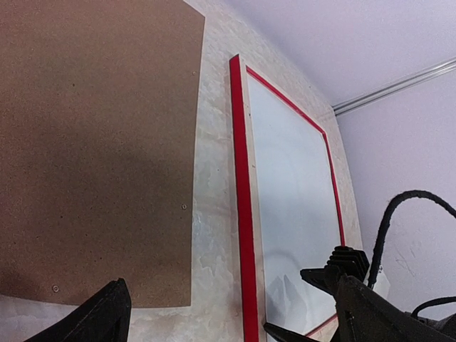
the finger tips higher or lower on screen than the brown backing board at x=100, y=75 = lower
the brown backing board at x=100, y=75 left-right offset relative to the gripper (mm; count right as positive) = -117
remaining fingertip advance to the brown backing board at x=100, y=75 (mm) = 154
